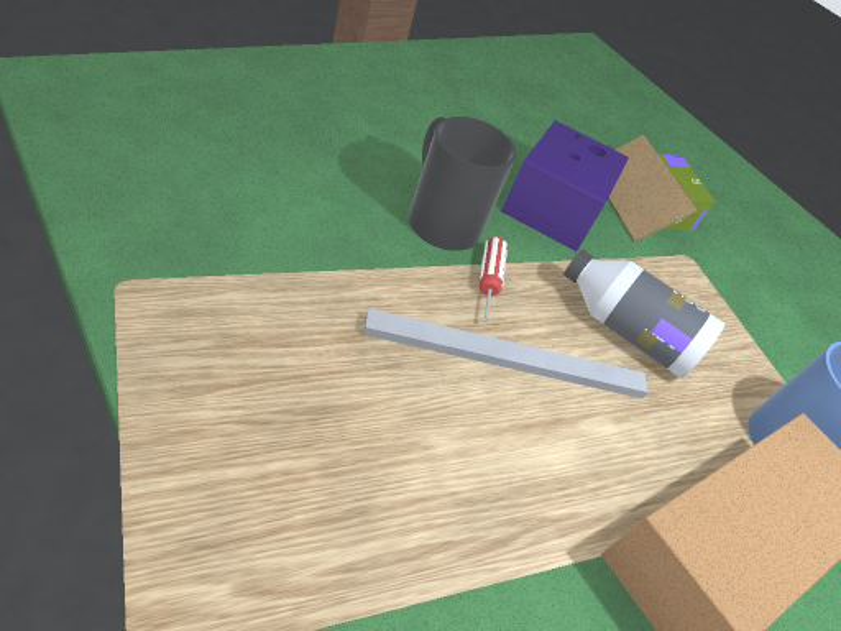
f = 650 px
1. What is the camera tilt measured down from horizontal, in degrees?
46
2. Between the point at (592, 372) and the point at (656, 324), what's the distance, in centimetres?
7.1
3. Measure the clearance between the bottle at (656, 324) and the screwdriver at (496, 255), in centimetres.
5.5
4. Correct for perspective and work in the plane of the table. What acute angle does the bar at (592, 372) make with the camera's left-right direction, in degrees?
5
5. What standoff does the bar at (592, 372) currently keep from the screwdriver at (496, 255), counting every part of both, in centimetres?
1.5
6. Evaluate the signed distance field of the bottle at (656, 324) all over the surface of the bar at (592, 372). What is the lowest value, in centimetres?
1.9
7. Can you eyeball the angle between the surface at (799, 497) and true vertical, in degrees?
90
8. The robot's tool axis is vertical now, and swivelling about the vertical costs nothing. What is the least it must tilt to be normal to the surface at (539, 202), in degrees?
90
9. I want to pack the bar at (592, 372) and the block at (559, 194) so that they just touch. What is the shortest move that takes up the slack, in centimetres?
15.6
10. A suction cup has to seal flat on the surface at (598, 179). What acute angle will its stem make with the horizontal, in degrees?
90
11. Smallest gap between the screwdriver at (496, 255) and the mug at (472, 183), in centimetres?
0.9
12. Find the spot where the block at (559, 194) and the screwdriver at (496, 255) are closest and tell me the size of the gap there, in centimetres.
6.4
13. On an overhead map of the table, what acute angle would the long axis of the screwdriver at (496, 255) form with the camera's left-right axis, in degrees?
80
